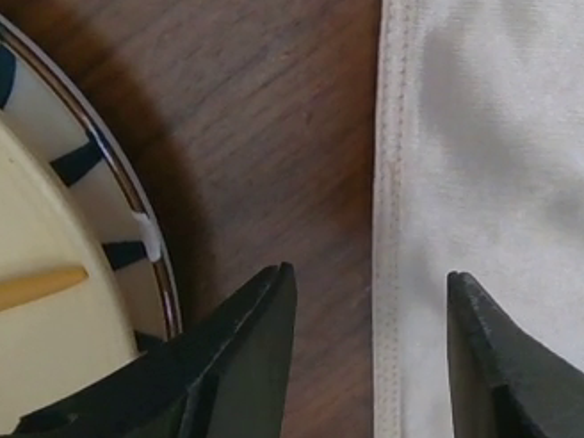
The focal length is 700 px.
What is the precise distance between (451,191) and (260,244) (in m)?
0.053

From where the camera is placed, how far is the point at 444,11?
16.3 centimetres

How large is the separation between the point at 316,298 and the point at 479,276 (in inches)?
1.78

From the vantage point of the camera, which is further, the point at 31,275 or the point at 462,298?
the point at 31,275

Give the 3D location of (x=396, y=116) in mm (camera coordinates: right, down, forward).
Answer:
(27, -26, 174)

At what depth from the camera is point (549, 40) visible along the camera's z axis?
16.1 centimetres

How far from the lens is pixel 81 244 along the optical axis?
0.513ft

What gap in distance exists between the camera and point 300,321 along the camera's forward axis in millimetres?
197

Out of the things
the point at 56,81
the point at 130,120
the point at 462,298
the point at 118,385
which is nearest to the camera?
the point at 118,385

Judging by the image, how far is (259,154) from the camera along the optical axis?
7.20 inches

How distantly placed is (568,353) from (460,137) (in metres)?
0.070

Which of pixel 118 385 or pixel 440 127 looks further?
pixel 440 127

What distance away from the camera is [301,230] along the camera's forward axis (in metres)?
0.188

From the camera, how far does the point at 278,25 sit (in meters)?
0.171

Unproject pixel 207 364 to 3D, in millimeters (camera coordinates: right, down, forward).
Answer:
(-11, 19, 96)

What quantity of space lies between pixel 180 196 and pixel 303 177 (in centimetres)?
3.3

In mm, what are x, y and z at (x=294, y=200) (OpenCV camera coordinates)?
(1, -5, 186)

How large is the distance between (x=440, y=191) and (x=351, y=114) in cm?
3.1

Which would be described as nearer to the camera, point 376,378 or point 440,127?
point 440,127

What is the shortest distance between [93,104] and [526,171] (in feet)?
0.368

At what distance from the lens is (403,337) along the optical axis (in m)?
0.194

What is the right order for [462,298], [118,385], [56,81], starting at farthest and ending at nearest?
[56,81], [462,298], [118,385]

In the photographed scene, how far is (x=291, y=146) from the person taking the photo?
7.13 inches
